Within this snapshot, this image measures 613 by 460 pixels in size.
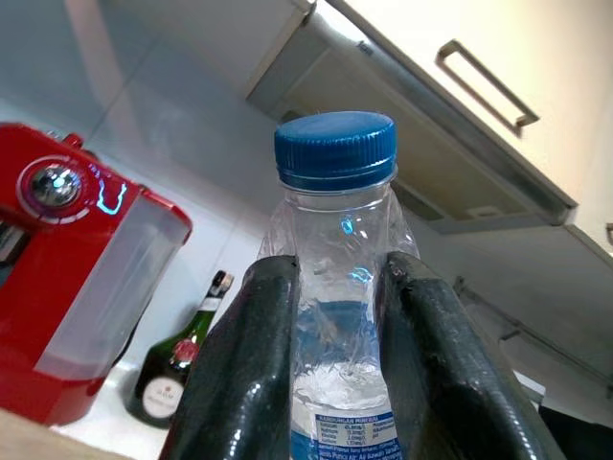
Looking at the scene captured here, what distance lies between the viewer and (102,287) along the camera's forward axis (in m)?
0.42

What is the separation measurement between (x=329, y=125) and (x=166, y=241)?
1.344ft

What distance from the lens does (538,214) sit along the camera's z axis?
64.1 centimetres

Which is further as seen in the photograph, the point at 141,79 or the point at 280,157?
the point at 141,79

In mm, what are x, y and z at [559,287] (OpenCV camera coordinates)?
(542, 135, 831)

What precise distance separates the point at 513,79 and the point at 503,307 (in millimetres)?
544

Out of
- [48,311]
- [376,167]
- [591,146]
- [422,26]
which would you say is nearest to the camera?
[376,167]

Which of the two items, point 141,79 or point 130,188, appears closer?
point 130,188

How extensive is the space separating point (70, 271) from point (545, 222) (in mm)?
694

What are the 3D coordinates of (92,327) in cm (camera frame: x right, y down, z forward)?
(-22.6, 10.8, 41.0)

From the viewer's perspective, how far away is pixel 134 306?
0.45m

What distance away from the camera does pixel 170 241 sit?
0.47 m

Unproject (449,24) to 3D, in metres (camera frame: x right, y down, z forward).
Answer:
(0.196, -0.275, 0.532)

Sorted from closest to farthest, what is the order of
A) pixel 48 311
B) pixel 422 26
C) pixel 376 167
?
1. pixel 376 167
2. pixel 48 311
3. pixel 422 26

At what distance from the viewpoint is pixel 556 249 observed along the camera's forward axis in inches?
27.95

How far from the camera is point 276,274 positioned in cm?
8.3

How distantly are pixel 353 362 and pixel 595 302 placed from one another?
3.097ft

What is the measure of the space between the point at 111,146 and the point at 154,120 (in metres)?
0.08

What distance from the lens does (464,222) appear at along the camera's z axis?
771 millimetres

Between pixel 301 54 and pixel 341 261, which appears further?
pixel 301 54

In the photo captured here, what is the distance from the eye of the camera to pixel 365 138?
0.08m

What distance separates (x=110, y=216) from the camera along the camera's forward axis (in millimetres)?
424

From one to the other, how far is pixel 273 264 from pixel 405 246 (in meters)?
0.04
